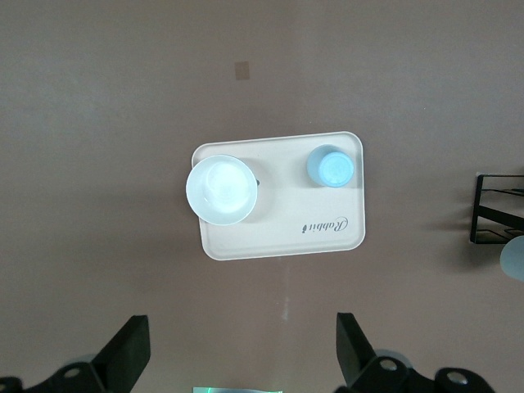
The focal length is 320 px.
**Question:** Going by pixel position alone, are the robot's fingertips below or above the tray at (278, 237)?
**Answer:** below

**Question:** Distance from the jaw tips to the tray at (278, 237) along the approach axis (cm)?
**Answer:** approx. 43.6 cm

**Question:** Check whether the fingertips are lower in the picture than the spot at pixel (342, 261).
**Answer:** yes

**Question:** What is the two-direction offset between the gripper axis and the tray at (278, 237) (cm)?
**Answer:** right 3.6 cm / down 4.8 cm

